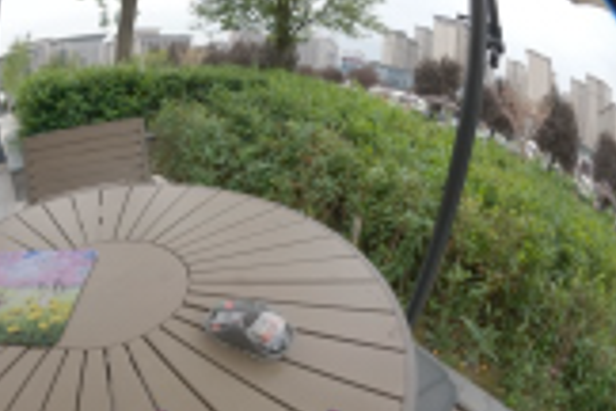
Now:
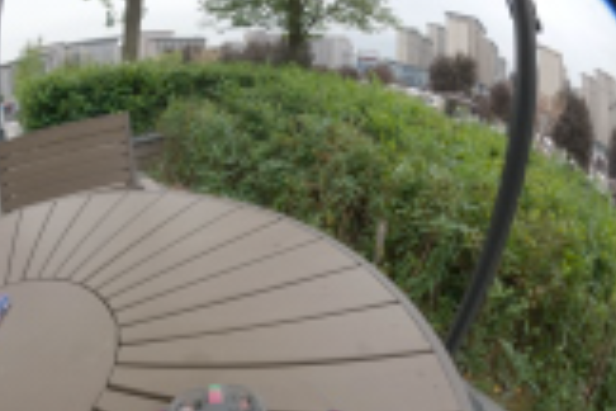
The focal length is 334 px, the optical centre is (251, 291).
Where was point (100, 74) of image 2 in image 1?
[97, 74]
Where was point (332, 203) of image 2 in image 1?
[314, 201]
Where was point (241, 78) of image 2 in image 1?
[230, 81]
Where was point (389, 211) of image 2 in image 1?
[364, 208]
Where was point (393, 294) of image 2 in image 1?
[355, 253]
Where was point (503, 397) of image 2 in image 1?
[469, 371]
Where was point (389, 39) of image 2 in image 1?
[374, 44]
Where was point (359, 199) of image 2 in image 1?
[337, 198]
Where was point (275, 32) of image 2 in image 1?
[262, 35]
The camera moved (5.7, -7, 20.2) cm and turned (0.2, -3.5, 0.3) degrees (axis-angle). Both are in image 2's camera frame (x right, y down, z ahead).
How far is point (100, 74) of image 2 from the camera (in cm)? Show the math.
Match in image 1: (97, 74)
Lens distortion: too large to triangulate
Estimated depth ≈ 262.9 cm
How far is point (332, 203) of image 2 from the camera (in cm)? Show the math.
Match in image 1: (314, 201)
Lens distortion: small
With the camera's turn undone = (314, 201) rotated by (-0.2, 3.5, -0.3) degrees = (335, 201)
Shift in x = 335 - 332 = 3 px, too small to triangulate
Estimated depth ≈ 176.1 cm
